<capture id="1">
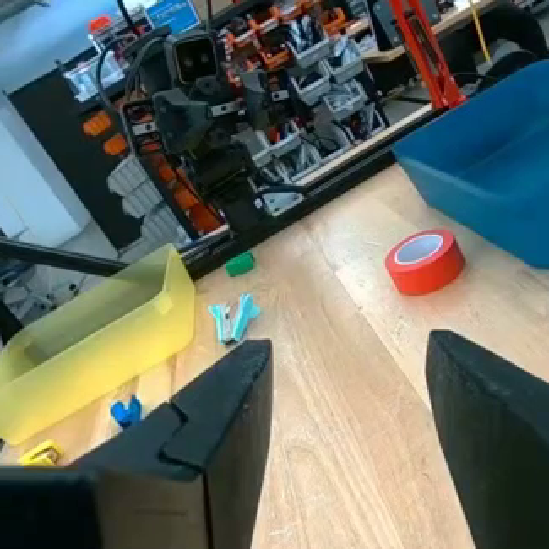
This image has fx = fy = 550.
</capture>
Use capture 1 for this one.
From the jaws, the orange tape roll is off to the right as seen in the photo.
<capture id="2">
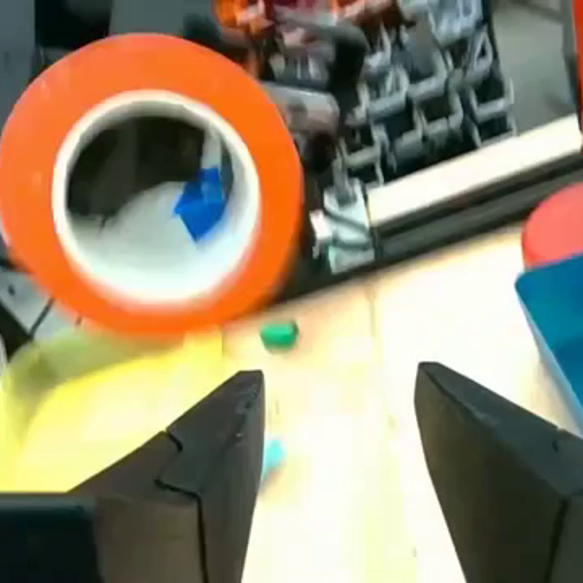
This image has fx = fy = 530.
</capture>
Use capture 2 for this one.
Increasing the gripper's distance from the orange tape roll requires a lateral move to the right.
